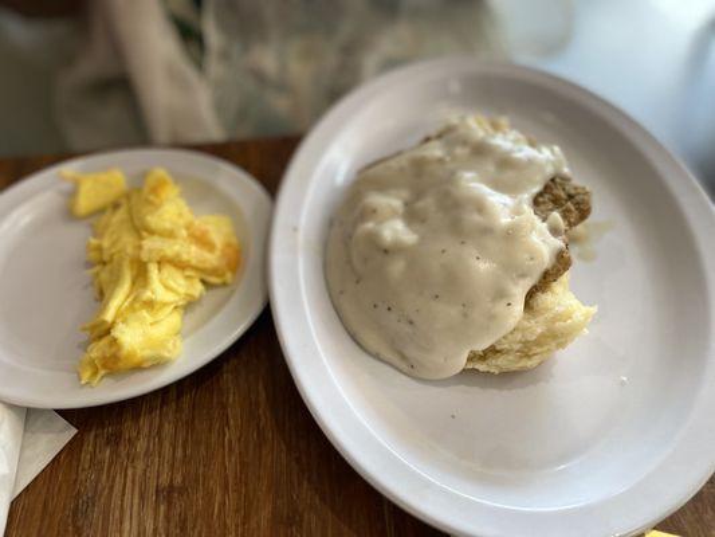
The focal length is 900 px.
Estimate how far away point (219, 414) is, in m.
0.47
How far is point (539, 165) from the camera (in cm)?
50.2
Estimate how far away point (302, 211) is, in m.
0.52
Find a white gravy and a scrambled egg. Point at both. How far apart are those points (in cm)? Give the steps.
White gravy: pixel (442, 246), depth ≈ 46.6 cm
Scrambled egg: pixel (145, 267), depth ≈ 48.9 cm
Difference in the image plane ≈ 15.9 cm
Depth difference = 48.9 − 46.6 = 2.3 cm
Total distance = √(difference in the image plane² + depth difference²) = √(15.9² + 2.3²) = 16.1 cm
